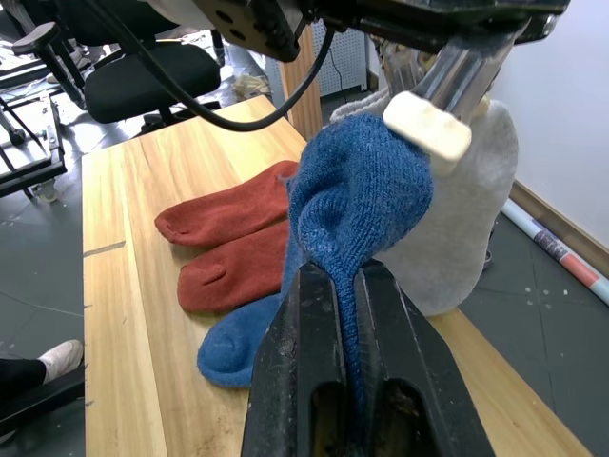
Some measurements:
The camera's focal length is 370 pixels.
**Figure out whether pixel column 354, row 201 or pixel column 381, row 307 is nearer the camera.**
pixel column 381, row 307

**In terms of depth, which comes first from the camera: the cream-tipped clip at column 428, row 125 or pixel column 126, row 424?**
cream-tipped clip at column 428, row 125

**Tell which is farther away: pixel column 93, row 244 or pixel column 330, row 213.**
pixel column 93, row 244

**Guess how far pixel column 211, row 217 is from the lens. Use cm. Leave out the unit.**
40.8

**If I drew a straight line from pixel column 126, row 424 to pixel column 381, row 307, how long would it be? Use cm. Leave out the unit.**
25.8

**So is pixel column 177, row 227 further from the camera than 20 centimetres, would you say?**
yes

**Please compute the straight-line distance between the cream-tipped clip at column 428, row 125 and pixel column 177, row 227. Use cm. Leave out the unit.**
32.4

